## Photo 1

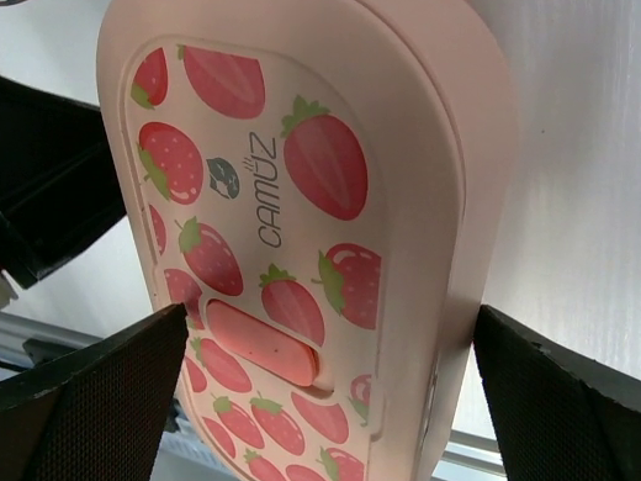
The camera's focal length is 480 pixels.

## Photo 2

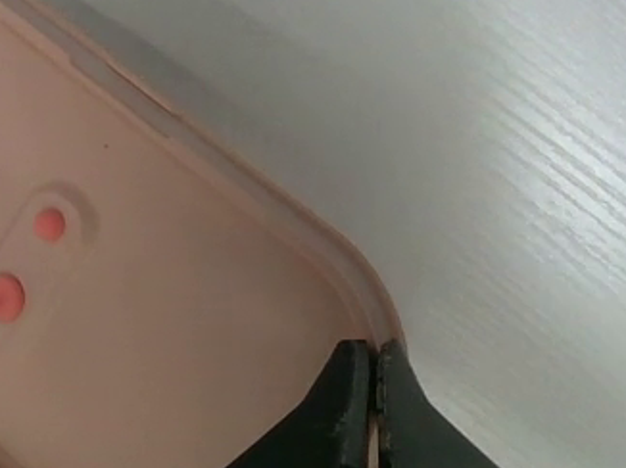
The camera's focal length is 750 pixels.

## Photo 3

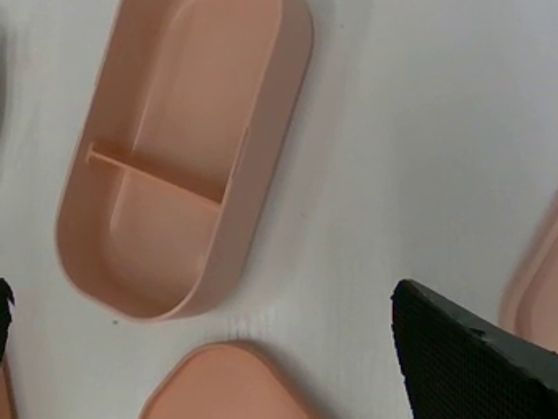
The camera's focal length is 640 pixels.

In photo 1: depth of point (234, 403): 16.3 centimeters
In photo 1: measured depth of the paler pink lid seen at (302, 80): 9.1 centimeters
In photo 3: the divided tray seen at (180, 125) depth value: 35.2 centimeters
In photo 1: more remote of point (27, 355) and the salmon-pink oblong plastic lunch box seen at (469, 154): Point (27, 355)
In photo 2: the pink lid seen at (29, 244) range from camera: 18.2 centimeters
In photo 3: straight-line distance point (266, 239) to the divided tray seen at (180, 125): 8.3 centimeters
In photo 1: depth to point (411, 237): 9.6 centimeters
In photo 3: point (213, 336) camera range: 33.4 centimeters
